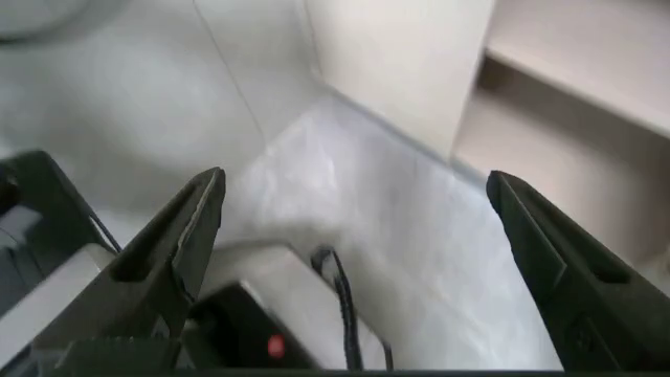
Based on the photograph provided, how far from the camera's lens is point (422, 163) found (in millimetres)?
862

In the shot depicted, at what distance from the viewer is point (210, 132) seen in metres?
0.766

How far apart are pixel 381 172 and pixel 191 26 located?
534 mm

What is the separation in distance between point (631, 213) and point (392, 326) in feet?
1.670

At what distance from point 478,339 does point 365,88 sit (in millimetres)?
548

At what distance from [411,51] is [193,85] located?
1.376 ft

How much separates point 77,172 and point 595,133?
102.1 centimetres

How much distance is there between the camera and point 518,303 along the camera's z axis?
2.244ft

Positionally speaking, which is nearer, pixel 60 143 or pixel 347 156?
pixel 60 143

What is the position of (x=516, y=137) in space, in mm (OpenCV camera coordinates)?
(399, -110, 737)

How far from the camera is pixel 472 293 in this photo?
71.3 cm

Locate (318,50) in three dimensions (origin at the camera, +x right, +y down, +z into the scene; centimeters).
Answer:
(-3.0, -28.6, 70.7)

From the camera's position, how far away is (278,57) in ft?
2.493

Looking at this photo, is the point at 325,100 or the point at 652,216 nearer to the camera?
the point at 652,216

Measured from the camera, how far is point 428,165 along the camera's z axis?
855 mm

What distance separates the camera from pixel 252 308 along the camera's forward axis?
0.601 meters

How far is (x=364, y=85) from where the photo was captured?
2.217ft

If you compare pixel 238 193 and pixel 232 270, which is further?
pixel 238 193

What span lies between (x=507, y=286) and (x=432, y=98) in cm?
42.6

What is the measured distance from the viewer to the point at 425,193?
0.837 metres

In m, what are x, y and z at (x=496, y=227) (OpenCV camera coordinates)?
(0.366, 0.088, 0.760)
